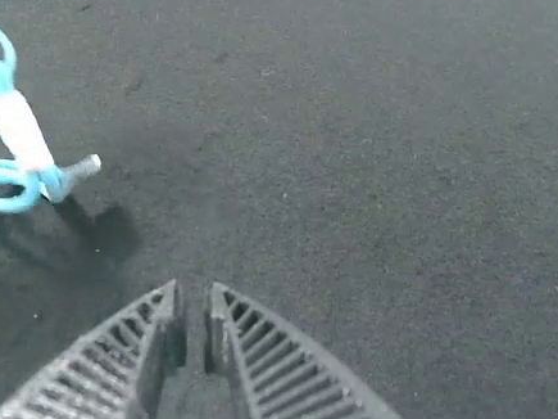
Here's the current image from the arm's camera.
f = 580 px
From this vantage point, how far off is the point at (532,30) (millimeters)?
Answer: It's about 347 mm away.
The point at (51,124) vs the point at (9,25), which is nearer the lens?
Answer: The point at (51,124), I think.
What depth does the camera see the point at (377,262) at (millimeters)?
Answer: 251 mm from the camera.
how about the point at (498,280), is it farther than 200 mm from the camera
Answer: Yes.
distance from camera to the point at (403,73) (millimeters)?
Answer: Maybe 329 mm.
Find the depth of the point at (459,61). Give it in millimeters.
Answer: It's roughly 333 mm from the lens.
